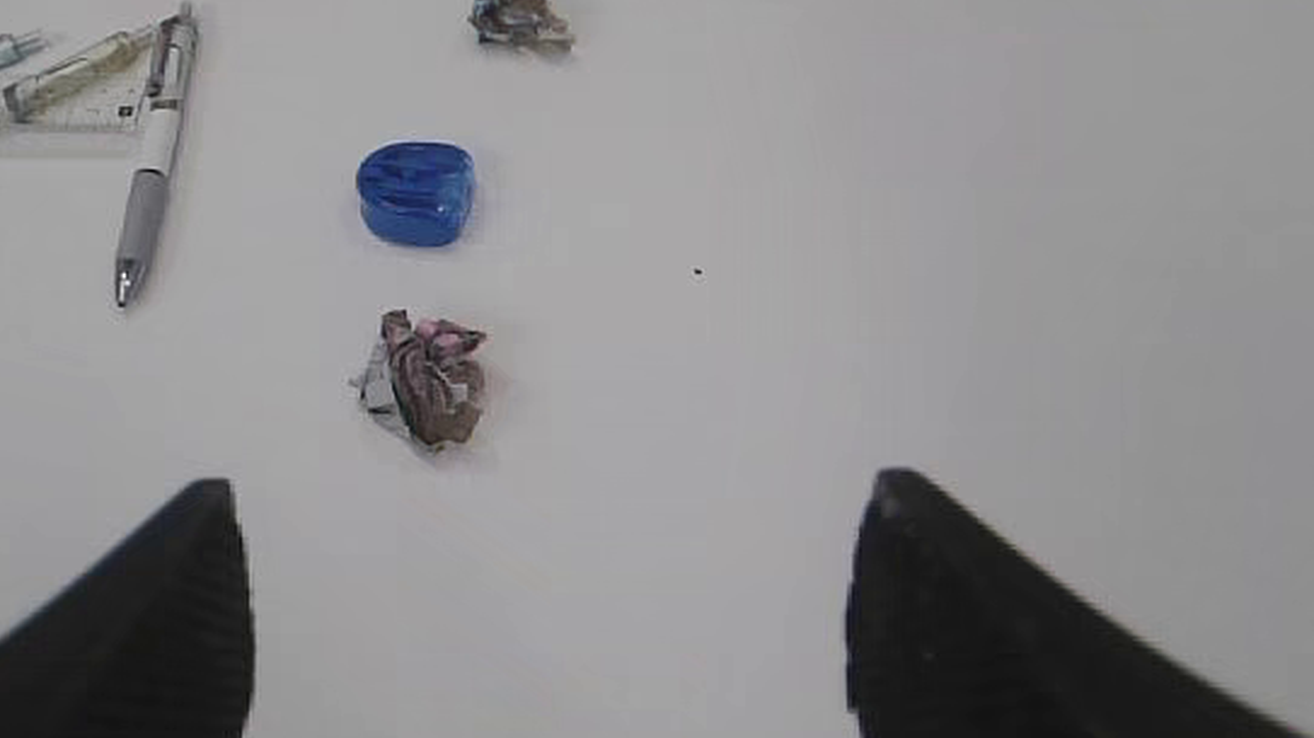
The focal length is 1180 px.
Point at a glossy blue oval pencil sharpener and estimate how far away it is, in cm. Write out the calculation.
Position in the image: (415, 185)
Opposite edges: (361, 194), (473, 194)
Size in the image = 473 - 361 = 112 px
Real size: about 3.9 cm
Depth = focal length * real size / size in the image = 1180 * 3.9 / 112 = 41.1 cm
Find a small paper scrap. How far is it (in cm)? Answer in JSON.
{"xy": [511, 13], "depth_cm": 46.8}
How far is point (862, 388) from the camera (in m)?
0.389
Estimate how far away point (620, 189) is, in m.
0.439
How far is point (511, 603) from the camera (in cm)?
34.5
